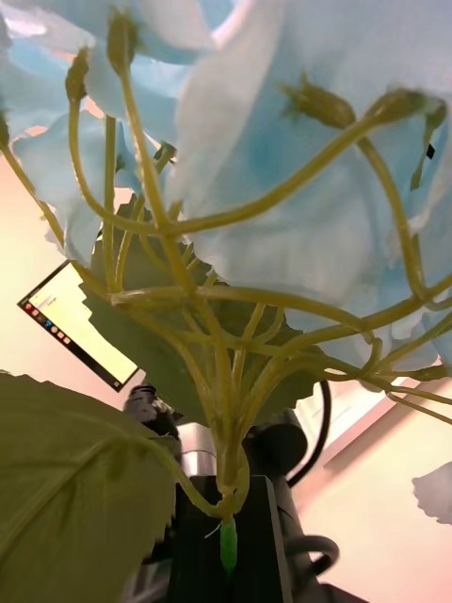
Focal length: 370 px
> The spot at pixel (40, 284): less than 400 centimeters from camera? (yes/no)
Yes.
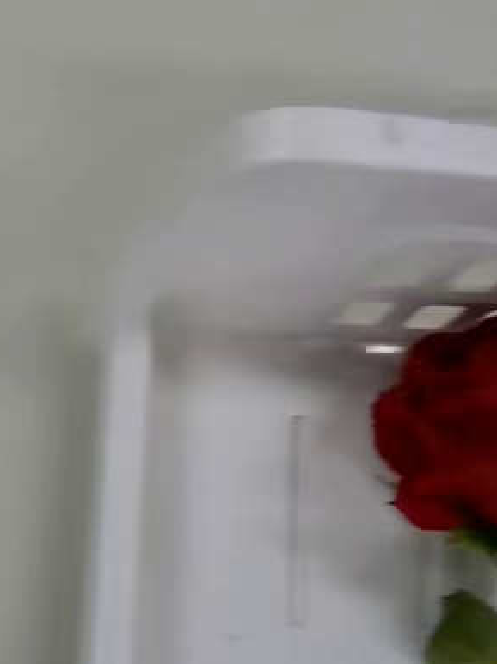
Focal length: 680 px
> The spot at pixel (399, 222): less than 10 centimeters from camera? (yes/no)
No.
